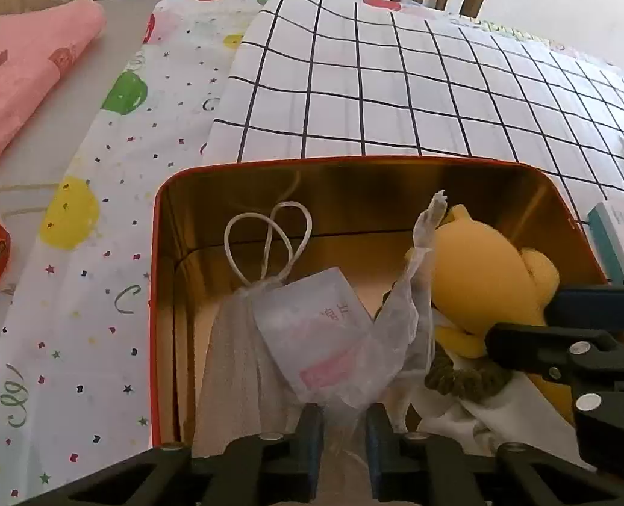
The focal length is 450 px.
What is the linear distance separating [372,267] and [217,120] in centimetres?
14.4

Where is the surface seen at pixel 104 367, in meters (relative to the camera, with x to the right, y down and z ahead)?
(-0.097, 0.050, 0.189)

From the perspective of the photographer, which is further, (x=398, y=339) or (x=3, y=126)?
(x=3, y=126)

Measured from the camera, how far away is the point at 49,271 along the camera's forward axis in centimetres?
21.3

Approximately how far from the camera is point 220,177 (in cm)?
18.2

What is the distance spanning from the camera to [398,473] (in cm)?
8.7

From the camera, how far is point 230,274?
0.700 ft

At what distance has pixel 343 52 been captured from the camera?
0.362 metres

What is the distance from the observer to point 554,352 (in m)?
0.131

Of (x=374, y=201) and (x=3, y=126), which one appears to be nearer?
(x=374, y=201)

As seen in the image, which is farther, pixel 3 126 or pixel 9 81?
pixel 9 81

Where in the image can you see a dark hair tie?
(459, 382)

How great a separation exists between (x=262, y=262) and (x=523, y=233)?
0.443 ft

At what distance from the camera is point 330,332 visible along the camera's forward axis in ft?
0.520

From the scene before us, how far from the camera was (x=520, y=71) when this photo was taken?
390 millimetres

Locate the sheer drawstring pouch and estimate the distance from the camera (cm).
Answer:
[324, 340], 15.6 cm

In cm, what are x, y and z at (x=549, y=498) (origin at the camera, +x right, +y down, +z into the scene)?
(4.0, 4.1, 6.1)

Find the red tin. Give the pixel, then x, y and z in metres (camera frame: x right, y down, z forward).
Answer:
[162, 291], at (-0.053, 0.013, 0.154)

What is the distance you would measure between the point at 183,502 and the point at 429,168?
0.559 ft

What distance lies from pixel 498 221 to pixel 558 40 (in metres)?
1.219
